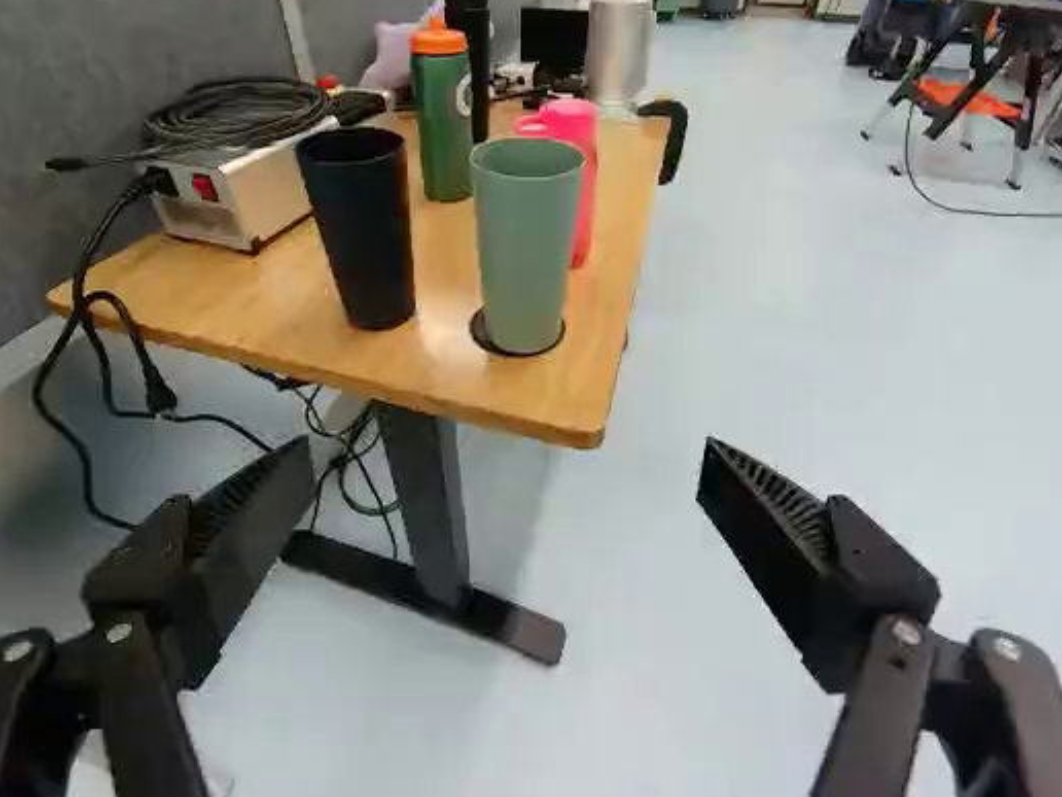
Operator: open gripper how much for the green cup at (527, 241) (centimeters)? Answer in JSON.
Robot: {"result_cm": 7.5}
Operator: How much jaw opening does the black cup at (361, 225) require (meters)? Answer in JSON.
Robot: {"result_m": 0.075}
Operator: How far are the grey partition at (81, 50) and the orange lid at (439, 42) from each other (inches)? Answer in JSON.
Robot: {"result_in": 15.8}
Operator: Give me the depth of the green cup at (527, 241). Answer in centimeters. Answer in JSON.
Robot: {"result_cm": 36.9}
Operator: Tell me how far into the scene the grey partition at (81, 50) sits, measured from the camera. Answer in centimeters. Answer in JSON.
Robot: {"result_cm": 54.0}
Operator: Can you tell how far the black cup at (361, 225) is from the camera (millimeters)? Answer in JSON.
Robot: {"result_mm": 398}
